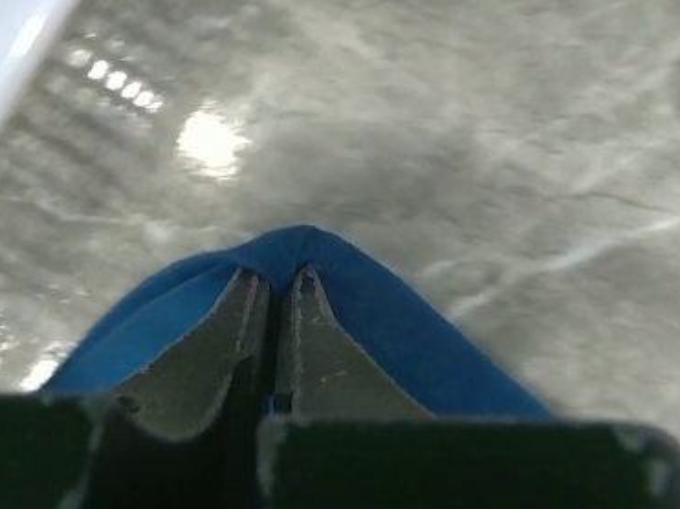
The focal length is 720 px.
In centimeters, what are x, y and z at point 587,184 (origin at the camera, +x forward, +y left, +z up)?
(23.4, -8.0, 2.3)

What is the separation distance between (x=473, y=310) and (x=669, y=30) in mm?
111

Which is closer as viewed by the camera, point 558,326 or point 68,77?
point 68,77

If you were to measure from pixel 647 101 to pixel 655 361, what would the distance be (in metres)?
0.09

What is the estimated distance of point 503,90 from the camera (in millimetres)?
228

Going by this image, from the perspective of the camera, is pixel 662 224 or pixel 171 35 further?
pixel 662 224

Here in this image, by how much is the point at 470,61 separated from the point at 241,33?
0.07m

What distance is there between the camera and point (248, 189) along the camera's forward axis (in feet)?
0.74

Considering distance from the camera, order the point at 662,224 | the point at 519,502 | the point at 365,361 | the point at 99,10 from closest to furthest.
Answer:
the point at 519,502, the point at 365,361, the point at 99,10, the point at 662,224

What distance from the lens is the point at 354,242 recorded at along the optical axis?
0.23 meters

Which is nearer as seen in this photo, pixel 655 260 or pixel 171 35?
pixel 171 35

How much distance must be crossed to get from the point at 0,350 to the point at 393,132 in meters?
0.14

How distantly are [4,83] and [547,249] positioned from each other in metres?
0.17

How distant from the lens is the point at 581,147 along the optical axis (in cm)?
23.3

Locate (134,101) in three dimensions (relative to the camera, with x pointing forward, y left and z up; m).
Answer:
(0.218, 0.064, 0.048)

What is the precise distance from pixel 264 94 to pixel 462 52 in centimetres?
6.4

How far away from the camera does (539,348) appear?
0.24 meters

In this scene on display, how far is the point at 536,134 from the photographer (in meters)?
0.23

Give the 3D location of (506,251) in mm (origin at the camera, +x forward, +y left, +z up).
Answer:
(235, -54, 1)

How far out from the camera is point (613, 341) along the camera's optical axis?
241mm

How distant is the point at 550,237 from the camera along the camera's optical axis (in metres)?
0.23

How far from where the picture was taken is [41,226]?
0.723 feet

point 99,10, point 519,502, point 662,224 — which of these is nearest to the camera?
point 519,502
